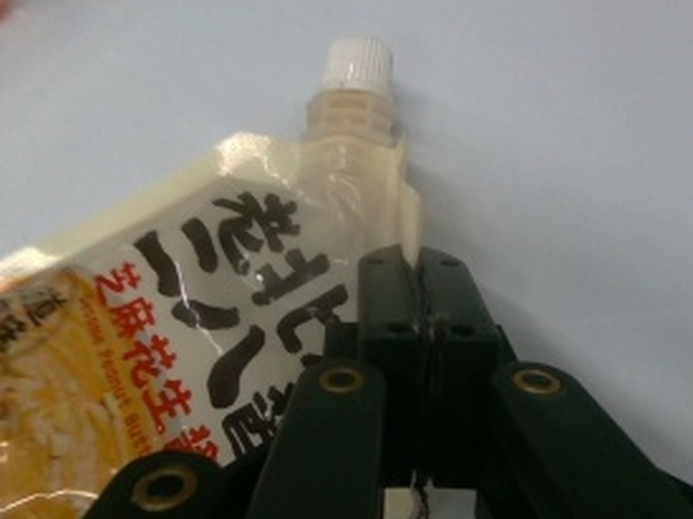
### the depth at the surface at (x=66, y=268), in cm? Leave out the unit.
12.0

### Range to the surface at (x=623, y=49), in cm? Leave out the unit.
15.4

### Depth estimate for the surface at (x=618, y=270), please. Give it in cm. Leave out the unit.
12.2

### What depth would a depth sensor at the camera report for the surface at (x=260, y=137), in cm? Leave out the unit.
14.1

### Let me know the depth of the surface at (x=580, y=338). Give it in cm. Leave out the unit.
11.5

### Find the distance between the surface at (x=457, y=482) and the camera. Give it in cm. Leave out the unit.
7.8

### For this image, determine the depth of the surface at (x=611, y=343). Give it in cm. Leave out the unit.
11.4

